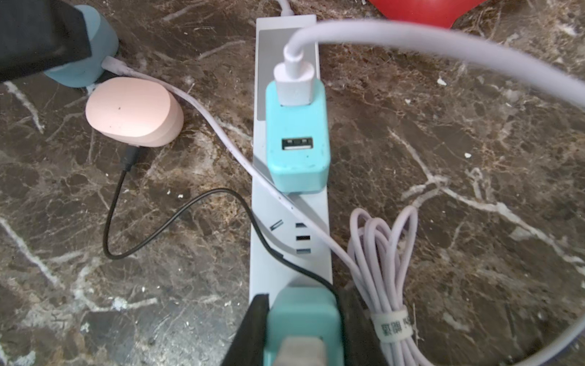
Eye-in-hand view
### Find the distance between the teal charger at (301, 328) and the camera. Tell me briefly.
Roughly 3.3 in.

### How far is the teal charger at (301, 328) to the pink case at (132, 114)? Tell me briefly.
It's about 6.3 in.

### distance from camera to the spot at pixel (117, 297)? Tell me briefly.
6.4 in or so.

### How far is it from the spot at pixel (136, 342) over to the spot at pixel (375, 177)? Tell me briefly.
Just about 7.0 in.

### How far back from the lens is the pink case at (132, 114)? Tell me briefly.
Somewhere near 6.4 in.

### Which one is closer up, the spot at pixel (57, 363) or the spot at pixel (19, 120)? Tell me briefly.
That would be the spot at pixel (57, 363).

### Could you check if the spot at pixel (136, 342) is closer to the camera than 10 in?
Yes.

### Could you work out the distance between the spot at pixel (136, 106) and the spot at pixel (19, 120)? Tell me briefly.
The distance is about 4.7 in.

